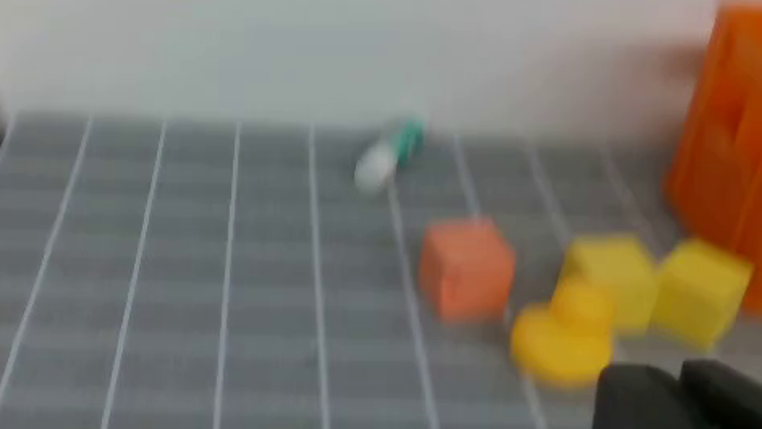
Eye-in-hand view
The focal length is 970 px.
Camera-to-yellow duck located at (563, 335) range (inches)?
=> That's 18.4in.
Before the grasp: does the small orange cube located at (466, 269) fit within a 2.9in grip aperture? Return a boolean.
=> true
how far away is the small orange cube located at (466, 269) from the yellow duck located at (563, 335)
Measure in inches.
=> Best guess: 2.2in.
